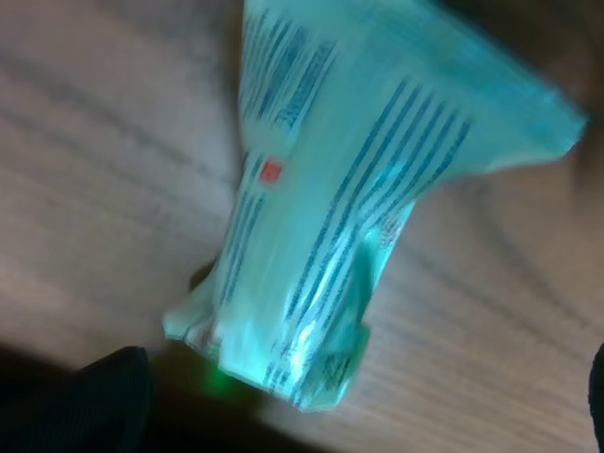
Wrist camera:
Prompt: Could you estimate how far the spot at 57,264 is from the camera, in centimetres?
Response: 15.7 centimetres.

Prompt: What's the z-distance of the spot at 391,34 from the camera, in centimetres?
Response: 7.9 centimetres.

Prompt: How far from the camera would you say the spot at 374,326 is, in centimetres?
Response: 15.3 centimetres.

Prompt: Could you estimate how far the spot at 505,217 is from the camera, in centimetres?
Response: 12.5 centimetres.

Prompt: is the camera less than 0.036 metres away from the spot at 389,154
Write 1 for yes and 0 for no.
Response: 0

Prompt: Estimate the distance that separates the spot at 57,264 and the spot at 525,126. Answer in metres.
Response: 0.159 metres.

